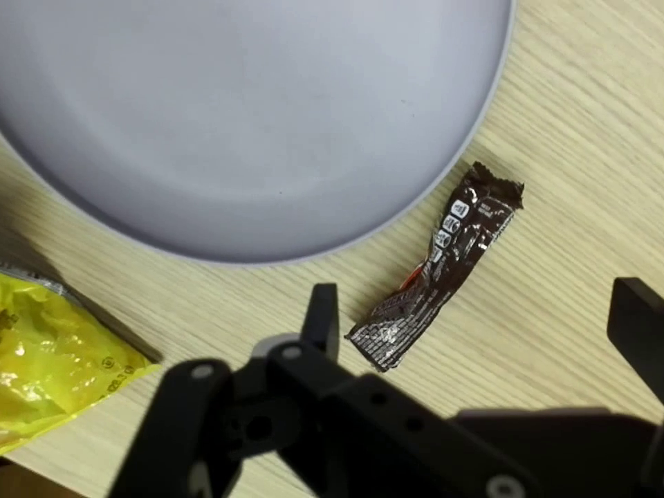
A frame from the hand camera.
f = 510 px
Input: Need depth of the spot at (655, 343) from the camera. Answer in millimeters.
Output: 128 mm
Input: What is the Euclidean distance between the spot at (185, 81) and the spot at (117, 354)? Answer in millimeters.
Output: 160 mm
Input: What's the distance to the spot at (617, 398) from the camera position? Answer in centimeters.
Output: 29.2 cm
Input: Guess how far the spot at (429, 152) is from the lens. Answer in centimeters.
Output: 25.1 cm
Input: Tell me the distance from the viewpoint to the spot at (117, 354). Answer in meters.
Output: 0.307 m
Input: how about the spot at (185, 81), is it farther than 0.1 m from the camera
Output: yes
